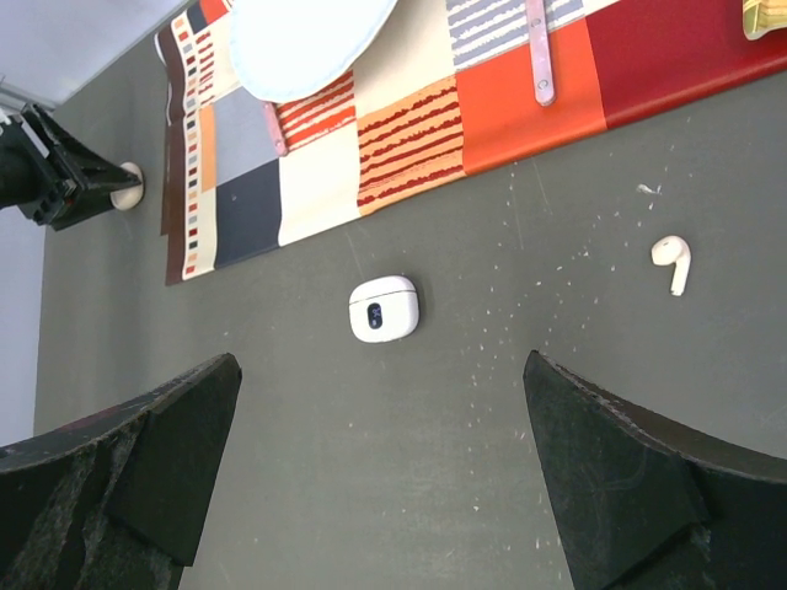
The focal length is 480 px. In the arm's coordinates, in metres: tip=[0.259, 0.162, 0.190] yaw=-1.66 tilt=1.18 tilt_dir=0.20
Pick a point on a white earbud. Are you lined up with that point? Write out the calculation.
White earbud: pixel (672, 261)
Spot straight below the gripper: (546, 383)
Error right in the picture ≈ 0.075 m
Error up in the picture ≈ 0.064 m
Picture right, in the arm's axes = (cos(yaw), sin(yaw)) = (cos(-1.66), sin(-1.66)) = (-0.089, -0.996)
Picture up, in the arm's axes = (-sin(yaw), cos(yaw)) = (0.996, -0.089)
Move = error right * picture right + error up * picture up = 0.075 * (-0.089, -0.996) + 0.064 * (0.996, -0.089) = (0.057, -0.080) m
New position = tip + move = (0.259, 0.162) + (0.057, -0.080) = (0.316, 0.082) m
Distance to move = sqrt(0.057^2 + (-0.080)^2) = 0.098 m
Lined up (within 0.02 m)? 0.098 >= 0.02, so no
